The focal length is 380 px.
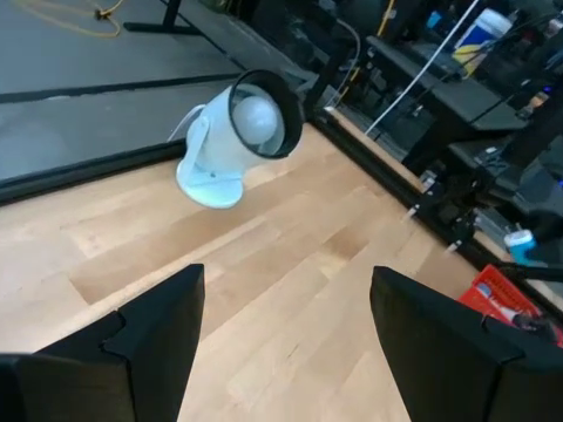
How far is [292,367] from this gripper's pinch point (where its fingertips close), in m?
0.353

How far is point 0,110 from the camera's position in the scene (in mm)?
1595

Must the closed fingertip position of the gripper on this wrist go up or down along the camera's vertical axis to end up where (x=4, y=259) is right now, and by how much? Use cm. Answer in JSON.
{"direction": "down", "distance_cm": 2.6}

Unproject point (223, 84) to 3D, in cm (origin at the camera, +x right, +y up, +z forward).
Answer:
(-44.9, 96.2, 288.0)

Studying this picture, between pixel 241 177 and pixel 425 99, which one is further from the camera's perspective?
pixel 425 99

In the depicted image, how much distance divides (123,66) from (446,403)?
105.92 inches

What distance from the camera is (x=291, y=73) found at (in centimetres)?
343.6

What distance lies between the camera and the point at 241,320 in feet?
1.421

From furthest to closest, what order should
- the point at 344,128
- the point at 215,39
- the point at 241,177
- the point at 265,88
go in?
the point at 215,39, the point at 344,128, the point at 241,177, the point at 265,88

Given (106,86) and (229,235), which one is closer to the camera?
(229,235)

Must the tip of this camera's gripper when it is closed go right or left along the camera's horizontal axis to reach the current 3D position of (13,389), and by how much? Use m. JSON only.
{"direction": "left", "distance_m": 0.026}

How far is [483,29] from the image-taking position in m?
1.404

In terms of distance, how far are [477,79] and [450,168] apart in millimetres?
613

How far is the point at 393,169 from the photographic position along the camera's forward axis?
91.9cm

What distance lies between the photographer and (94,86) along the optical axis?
2.053 metres

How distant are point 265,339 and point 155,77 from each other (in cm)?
240.2

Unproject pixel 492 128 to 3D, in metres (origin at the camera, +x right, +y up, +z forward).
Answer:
(0.614, 0.242, 1.161)

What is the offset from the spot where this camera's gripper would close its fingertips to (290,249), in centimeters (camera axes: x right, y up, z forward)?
(1.0, -3.6, 45.4)

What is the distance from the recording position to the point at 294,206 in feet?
2.119

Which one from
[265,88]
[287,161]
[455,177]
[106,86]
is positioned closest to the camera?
[265,88]

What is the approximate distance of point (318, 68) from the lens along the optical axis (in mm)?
3502

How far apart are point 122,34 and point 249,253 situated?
273.6 centimetres

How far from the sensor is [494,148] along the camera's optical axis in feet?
3.869

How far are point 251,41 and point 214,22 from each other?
0.396 m

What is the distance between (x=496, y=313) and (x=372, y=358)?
27.0cm

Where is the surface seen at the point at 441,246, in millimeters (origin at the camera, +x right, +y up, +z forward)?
(332, -75, 819)

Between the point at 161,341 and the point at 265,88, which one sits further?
the point at 265,88
